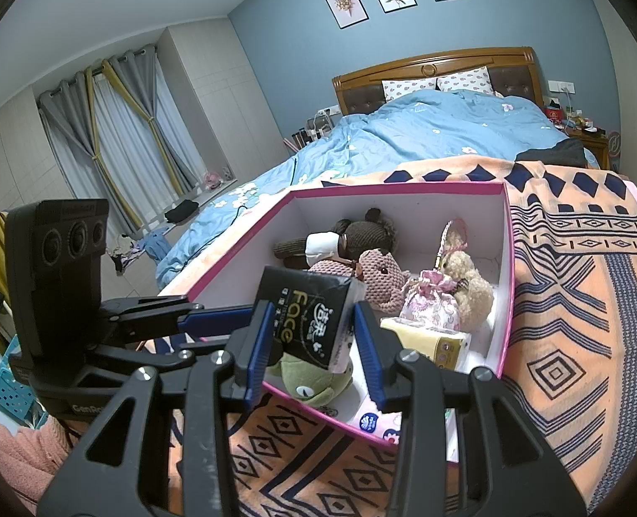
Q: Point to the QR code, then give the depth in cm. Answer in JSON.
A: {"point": null, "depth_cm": null}
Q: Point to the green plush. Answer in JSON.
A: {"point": [314, 379]}
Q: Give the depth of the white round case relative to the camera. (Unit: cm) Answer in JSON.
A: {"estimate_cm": null}
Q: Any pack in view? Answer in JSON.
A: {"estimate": true}
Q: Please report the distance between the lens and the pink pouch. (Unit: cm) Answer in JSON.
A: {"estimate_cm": 21.0}
